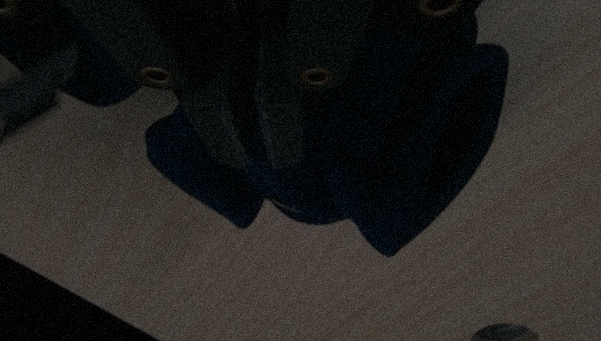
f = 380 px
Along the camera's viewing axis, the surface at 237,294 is 33cm out.
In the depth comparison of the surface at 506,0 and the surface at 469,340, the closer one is the surface at 506,0.
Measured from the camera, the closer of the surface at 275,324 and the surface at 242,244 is the surface at 242,244.
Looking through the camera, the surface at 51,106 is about 13cm away.
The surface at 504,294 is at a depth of 28cm.
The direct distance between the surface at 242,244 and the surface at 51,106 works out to 19cm.
